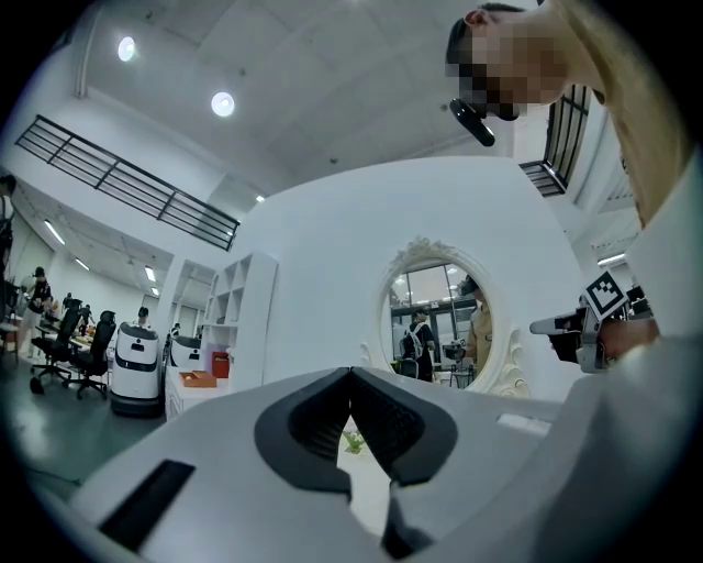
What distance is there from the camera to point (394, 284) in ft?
2.54

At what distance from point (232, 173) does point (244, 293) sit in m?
4.36

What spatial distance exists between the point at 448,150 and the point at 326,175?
12.192ft

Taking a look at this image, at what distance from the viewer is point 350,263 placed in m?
1.00

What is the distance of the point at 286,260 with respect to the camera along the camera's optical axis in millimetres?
1458

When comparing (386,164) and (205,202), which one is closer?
(386,164)

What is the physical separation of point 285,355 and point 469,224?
53.69 inches

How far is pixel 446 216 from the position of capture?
742 mm

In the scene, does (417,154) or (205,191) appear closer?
(205,191)

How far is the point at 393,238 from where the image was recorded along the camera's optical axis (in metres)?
0.88

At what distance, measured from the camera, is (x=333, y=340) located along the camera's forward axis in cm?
89.8

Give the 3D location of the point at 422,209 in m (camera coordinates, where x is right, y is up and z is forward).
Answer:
(0.395, 0.405, 0.837)

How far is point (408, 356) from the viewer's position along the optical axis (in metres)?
0.66

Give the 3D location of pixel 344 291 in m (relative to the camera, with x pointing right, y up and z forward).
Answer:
(-0.040, -0.057, 0.961)

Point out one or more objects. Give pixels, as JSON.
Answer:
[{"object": "mirror", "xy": [439, 324]}]

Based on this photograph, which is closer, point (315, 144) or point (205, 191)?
point (205, 191)

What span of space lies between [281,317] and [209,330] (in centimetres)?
99.9

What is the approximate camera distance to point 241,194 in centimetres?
390.5
